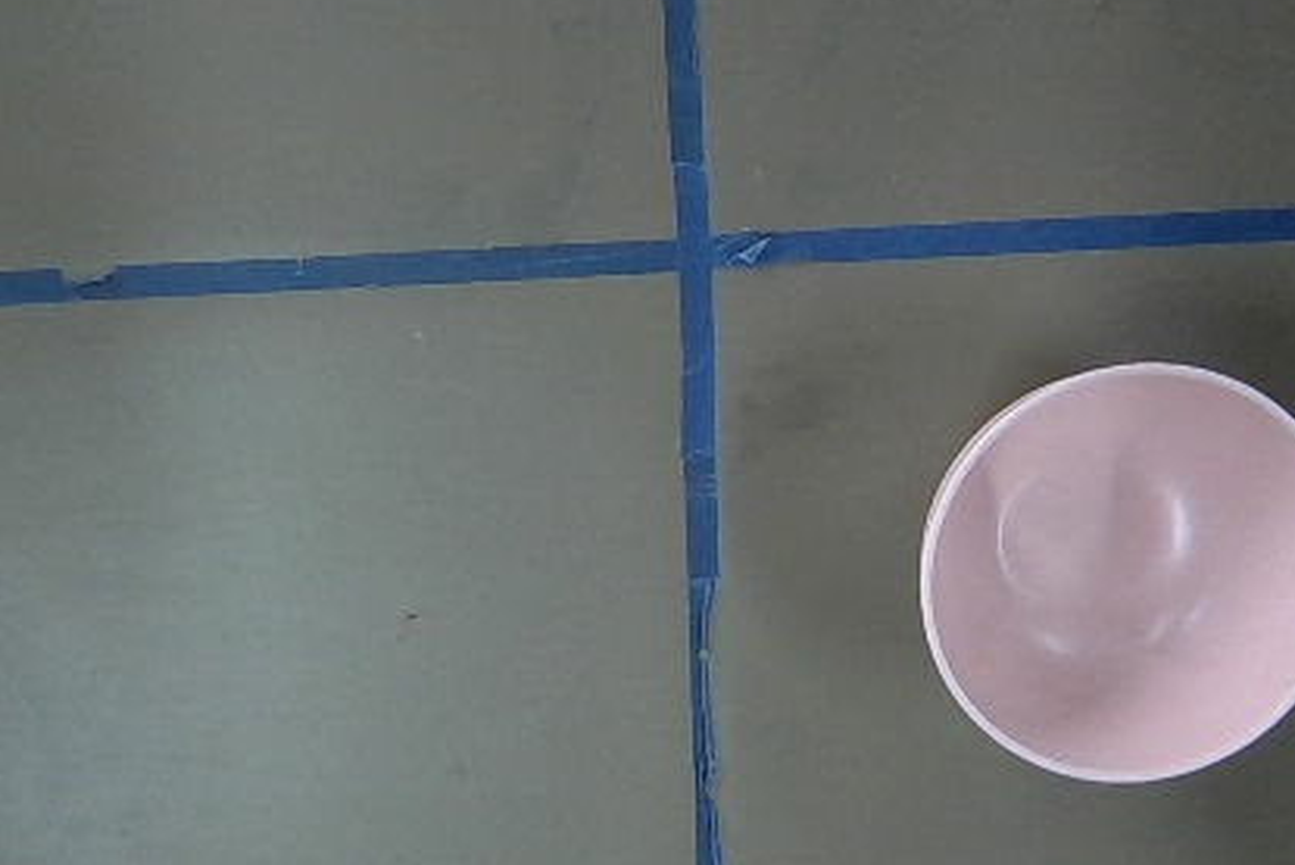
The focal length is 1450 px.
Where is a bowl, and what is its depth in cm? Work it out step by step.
Position in the image: (1137, 573)
Edge pixels: (1134, 366), (1134, 782)
Size in pixels = 782 - 366 = 416 px
Real size ~ 11.8 cm
Depth = focal length * real size / size in pixels = 1450 * 11.8 / 416 = 41.1 cm
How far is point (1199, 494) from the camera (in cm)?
43.7
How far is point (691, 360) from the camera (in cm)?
44.0
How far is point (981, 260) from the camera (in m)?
0.436
